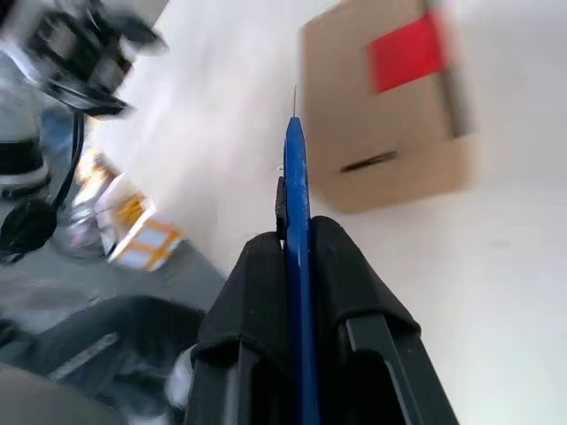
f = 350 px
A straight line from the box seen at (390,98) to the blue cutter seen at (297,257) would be 16.8 cm long.
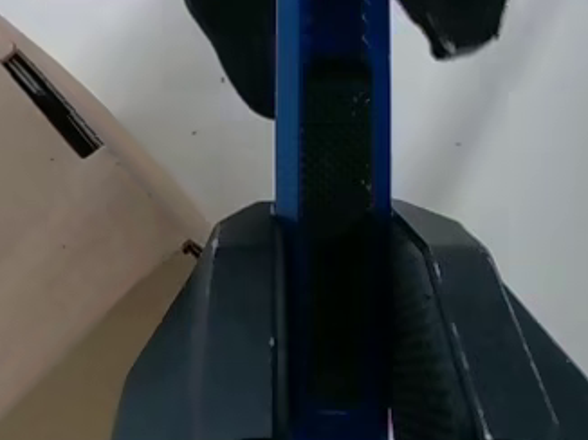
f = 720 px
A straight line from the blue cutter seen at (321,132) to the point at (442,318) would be 3.0 cm long.
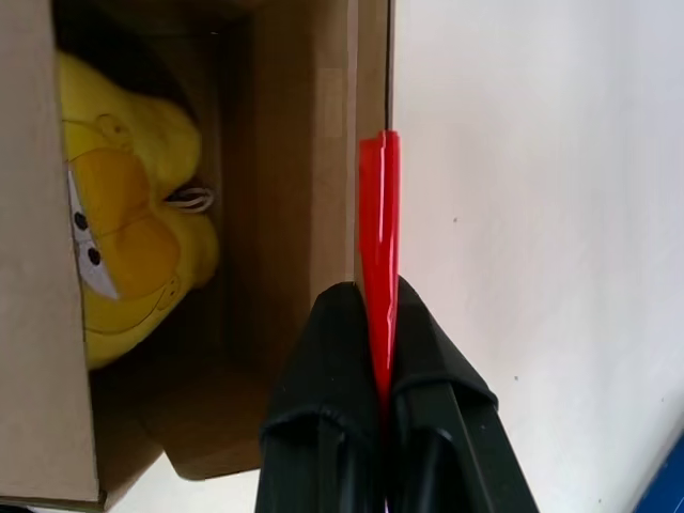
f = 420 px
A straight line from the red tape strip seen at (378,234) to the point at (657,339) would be 20.4 cm long.
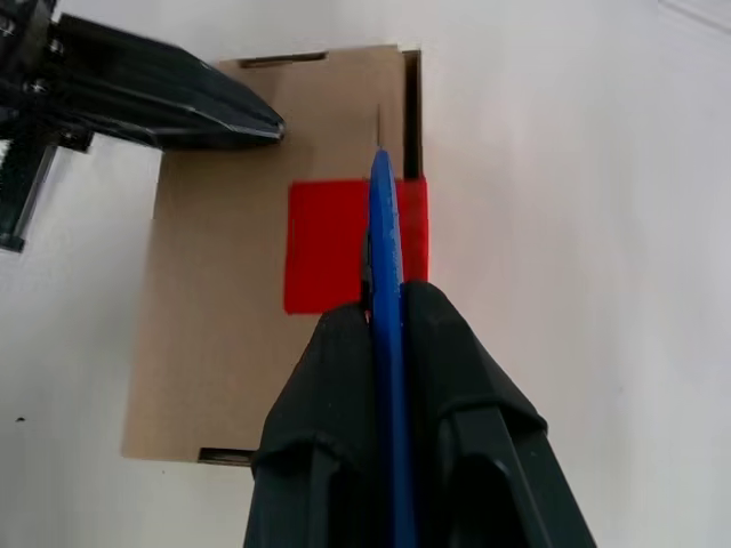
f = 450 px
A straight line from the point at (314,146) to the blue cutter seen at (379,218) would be 6.1 cm long.
